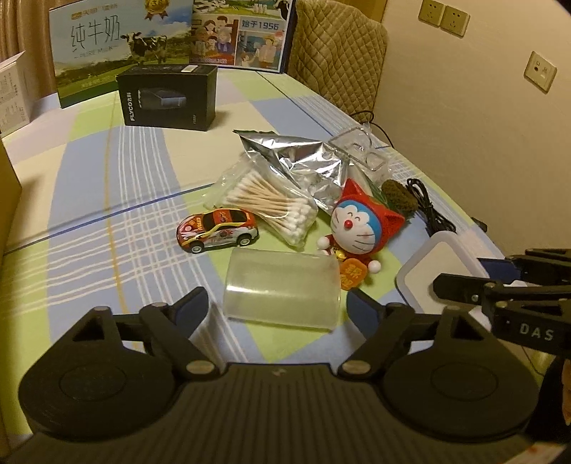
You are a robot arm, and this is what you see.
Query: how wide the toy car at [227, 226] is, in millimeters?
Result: approx. 28 mm
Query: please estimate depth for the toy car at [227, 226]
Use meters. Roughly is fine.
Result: approx. 0.20 m
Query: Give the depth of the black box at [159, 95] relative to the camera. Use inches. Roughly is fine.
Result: approx. 11 in
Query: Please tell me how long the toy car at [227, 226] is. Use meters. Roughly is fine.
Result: approx. 0.06 m
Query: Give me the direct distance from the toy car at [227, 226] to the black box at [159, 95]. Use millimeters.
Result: approx. 208 mm
